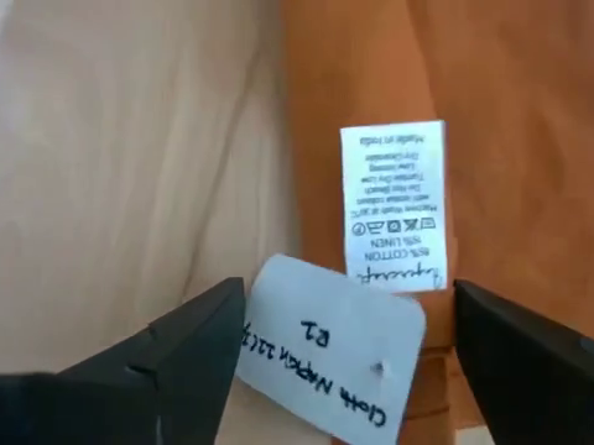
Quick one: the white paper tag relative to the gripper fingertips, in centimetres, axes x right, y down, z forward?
(-0.5, 1.3, -1.6)
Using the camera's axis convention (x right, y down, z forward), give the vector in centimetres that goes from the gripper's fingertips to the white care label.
(1.0, -2.4, -0.6)
